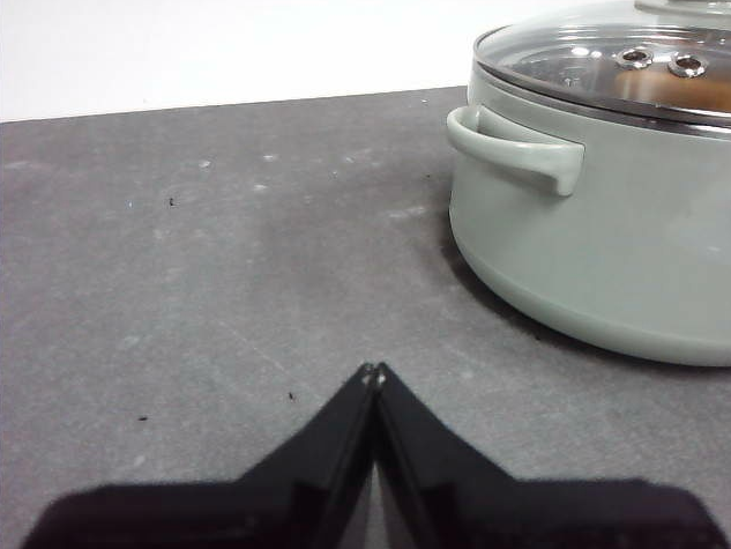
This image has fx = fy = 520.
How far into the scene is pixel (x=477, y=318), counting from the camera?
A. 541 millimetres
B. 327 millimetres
B
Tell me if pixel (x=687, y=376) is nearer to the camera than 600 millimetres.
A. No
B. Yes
B
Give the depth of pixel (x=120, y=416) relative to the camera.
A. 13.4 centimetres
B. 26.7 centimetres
B
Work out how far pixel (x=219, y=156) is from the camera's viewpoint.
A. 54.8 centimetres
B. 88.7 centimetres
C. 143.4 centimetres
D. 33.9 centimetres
A
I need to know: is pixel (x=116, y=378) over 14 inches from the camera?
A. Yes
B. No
B
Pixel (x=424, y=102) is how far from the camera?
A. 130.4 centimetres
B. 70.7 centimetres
B
